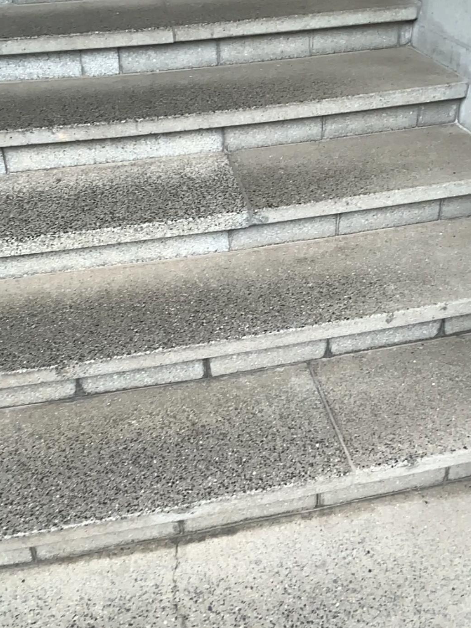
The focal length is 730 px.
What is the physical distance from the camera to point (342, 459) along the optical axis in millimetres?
1558

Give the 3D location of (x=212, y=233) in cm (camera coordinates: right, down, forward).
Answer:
(-6, -21, 190)

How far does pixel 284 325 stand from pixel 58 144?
0.83 meters

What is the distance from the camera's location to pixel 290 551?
154 centimetres

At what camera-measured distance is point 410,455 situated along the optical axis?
1572 mm

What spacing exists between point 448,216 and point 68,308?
1.08 metres

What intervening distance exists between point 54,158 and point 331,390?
0.99m

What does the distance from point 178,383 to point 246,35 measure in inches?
45.6

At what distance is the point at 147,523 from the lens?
150 cm

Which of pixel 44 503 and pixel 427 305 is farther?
pixel 427 305

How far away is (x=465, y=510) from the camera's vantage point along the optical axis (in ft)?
5.28

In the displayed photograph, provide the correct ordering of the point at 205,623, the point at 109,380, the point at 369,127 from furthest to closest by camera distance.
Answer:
the point at 369,127 > the point at 109,380 > the point at 205,623

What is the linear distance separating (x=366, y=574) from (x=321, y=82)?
4.62ft

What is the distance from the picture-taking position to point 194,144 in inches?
81.6

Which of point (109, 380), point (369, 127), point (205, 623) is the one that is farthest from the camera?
point (369, 127)

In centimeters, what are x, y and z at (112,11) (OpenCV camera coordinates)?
(-39, -97, 228)

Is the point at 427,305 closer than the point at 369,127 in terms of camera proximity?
Yes

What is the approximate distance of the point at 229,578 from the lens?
1.50m

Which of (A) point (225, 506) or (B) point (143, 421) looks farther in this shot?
(B) point (143, 421)

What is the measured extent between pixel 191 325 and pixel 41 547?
57cm

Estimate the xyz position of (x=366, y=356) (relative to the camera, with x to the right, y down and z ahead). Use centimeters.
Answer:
(33, 11, 182)

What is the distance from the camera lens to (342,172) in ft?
6.60

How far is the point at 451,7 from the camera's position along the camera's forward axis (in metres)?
2.09
